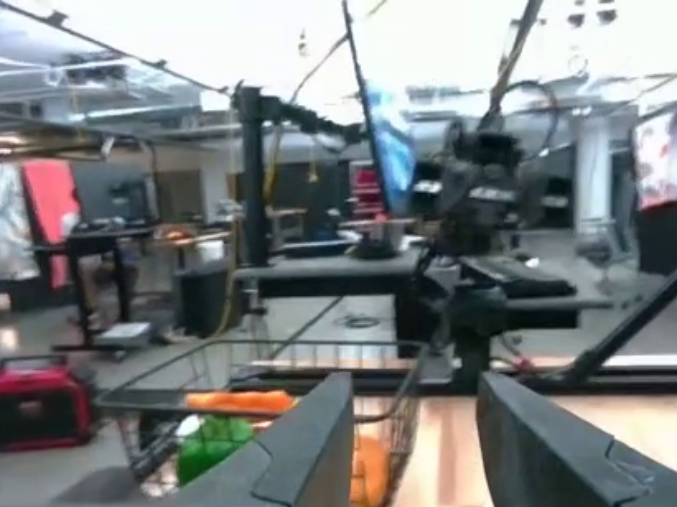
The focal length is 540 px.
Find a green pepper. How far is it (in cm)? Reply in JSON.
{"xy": [223, 435], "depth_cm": 50.5}
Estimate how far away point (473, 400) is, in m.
0.697
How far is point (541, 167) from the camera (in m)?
0.596
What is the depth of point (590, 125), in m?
3.893
